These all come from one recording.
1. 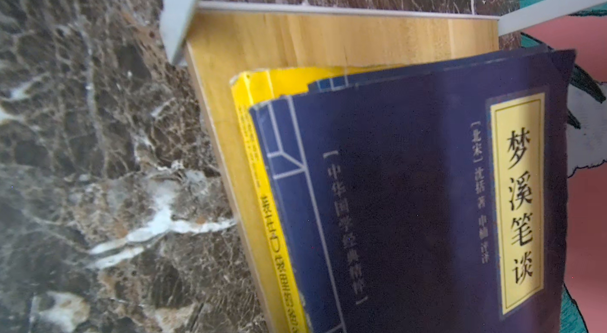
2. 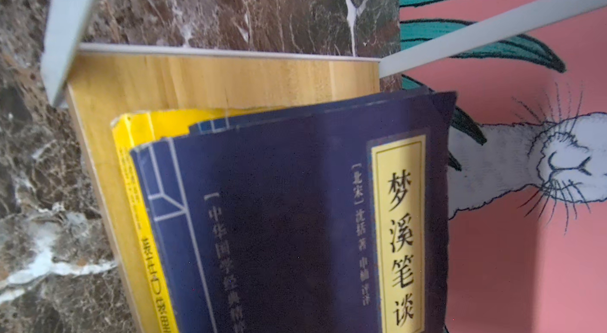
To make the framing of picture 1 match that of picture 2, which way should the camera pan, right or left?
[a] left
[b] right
[b] right
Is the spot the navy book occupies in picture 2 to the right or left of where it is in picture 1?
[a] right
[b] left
[b] left
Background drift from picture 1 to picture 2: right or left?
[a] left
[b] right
[a] left
